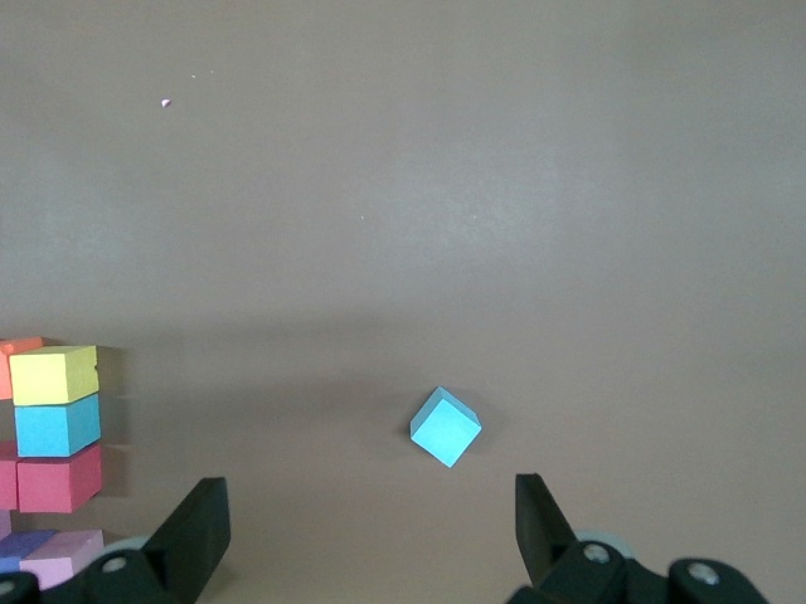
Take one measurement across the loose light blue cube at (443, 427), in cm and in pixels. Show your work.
Physical span ≈ 6.8 cm
Edge pixels: (426, 450), (462, 404)
Apparent span = √((462 - 426)² + (450 - 404)²) = 58 px
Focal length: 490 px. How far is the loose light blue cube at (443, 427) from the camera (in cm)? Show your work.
Depth = focal length × physical span / apparent span = 490 × 6.8 / 58 = 57.4 cm
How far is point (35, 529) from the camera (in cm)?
63.1
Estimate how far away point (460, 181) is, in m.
0.59
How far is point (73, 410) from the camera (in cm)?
56.4
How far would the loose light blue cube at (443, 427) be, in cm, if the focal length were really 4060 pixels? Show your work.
Depth = focal length × physical span / apparent span = 4060 × 6.8 / 58 = 476.0 cm
